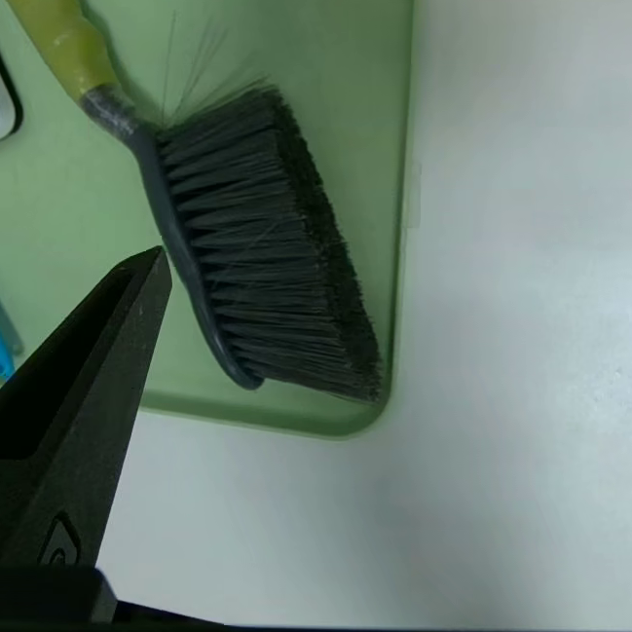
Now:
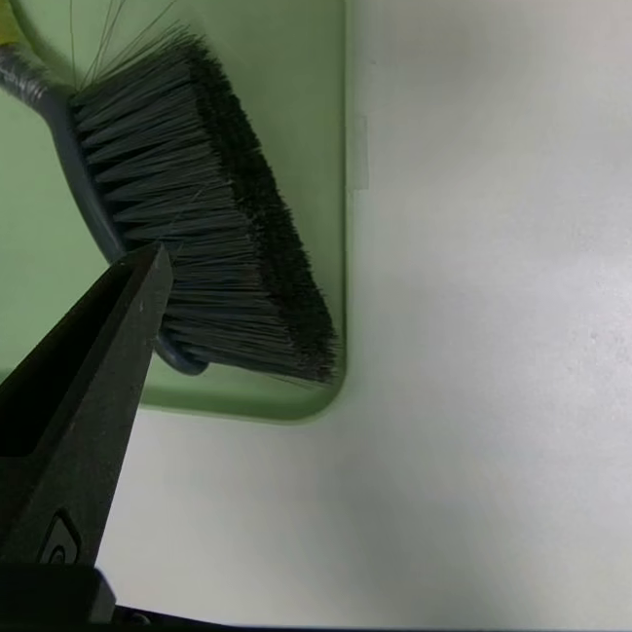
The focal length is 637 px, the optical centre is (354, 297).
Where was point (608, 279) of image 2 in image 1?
out of view
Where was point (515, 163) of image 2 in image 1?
[553, 210]
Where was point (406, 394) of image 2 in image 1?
[443, 416]
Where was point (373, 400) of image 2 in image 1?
[412, 420]
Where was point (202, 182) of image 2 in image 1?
[278, 216]
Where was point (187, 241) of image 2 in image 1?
[260, 267]
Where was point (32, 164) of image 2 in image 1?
[110, 190]
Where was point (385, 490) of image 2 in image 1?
[418, 504]
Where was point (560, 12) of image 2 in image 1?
[599, 80]
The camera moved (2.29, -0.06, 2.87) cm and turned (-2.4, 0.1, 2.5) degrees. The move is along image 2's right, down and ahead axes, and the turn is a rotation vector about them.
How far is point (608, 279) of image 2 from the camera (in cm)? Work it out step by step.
Same point in image 1: out of view, so can't triangulate
Depth ≈ 26.9 cm
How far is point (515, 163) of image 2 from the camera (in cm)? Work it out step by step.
Same point in image 1: (553, 210)
Lens distortion: small
Without the rotation = (553, 210) rotated by (2.4, -0.1, -2.5) degrees = (549, 174)
Shift in x = 549 - 515 = 34 px
Pixels from centre = 549 - 354 = 195 px
Depth = (focal length × move right - pixels from centre × move ahead) / shift = (637 × 2.29 - 195 × 2.87) / 34 = (1458.73 - 559.65) / 34 = 899.08 / 34 = 26.4 cm
